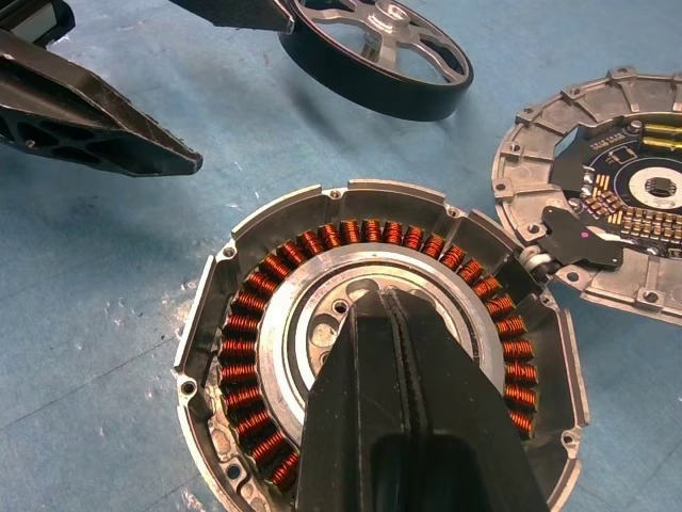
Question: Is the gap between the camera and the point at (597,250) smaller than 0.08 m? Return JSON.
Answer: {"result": false}

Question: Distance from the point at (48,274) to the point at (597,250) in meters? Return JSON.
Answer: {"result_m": 0.163}

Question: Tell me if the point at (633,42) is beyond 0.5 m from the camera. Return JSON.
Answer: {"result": false}

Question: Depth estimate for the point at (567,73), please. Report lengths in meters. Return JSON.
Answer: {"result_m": 0.215}

